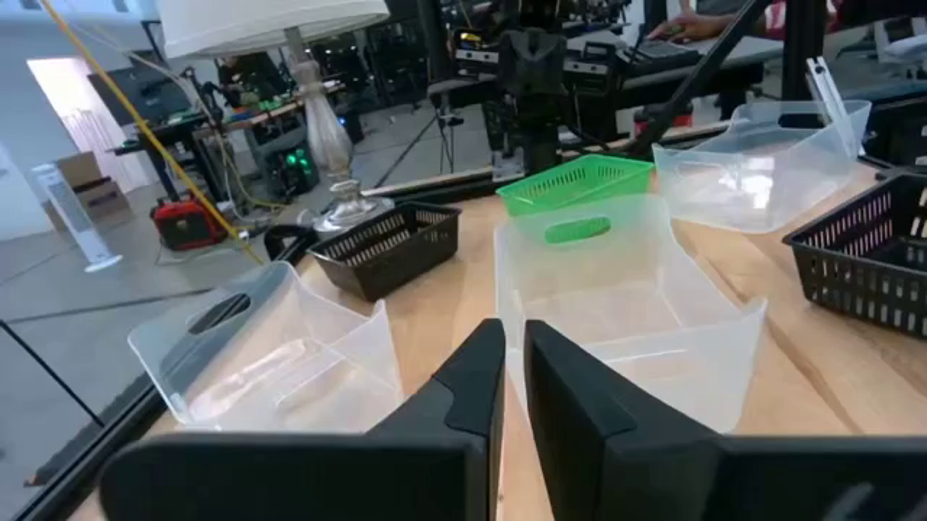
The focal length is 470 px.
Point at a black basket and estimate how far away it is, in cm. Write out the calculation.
Pixel: (387, 251)
Endpoints: (330, 279), (457, 220)
Apparent span = √((457 − 330)² + (279 − 220)²) = 140 px
Physical span ≈ 16.0 cm
Depth = focal length × physical span ÷ apparent span = 470 × 16.0 ÷ 140 = 53.7 cm
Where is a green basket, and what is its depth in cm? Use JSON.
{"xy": [565, 183], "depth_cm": 60.3}
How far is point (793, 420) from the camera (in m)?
0.260
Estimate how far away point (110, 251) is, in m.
4.399
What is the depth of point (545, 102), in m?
0.653
